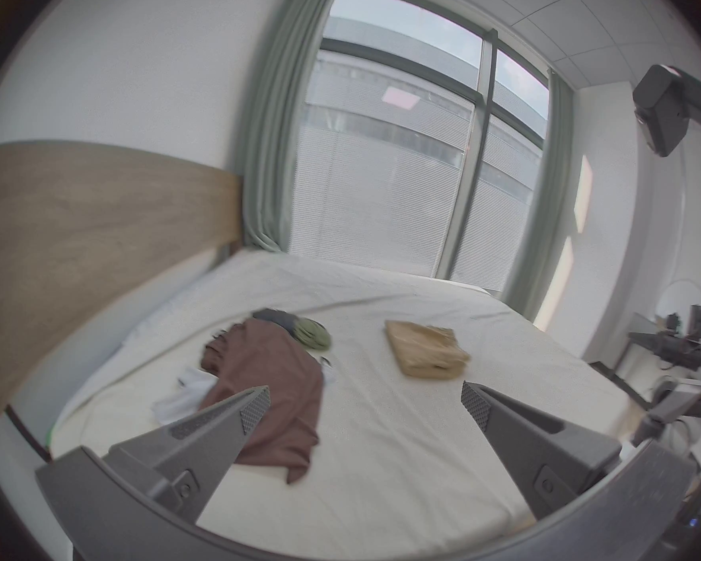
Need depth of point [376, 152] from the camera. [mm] 1378 mm
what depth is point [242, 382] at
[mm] 340 mm
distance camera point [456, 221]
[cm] 155.5 cm
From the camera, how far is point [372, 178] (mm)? 1440 mm
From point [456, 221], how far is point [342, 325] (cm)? 139.8 cm
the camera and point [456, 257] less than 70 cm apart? no
